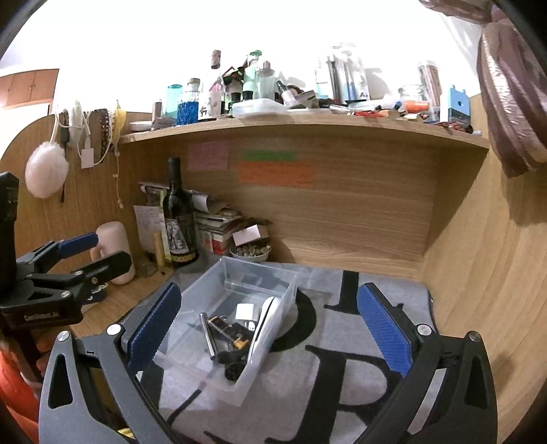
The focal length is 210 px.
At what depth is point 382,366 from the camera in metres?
0.24

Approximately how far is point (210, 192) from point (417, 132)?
0.55 metres

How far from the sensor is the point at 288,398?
0.21 meters

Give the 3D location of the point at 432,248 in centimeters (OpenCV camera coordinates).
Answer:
(38.6, 5.2, 38.7)

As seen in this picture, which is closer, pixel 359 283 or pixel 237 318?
pixel 237 318

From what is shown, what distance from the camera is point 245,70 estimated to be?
38.9cm

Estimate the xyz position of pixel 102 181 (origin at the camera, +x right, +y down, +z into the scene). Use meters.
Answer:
(-0.415, -0.112, 0.399)

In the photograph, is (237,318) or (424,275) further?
(424,275)

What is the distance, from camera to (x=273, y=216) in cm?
56.6

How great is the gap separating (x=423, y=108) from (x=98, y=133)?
633 mm

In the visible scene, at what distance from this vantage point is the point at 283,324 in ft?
1.15

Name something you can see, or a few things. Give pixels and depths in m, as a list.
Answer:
- wooden desk alcove (359, 219): 0.488 m
- box (205, 289): 0.374 m
- shelf (308, 120): 0.263 m

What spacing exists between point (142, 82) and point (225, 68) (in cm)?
41.6

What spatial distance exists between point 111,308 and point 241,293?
0.30m

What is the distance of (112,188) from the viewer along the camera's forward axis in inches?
17.06

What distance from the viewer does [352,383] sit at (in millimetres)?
223

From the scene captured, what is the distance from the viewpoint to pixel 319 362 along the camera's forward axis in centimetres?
26.9
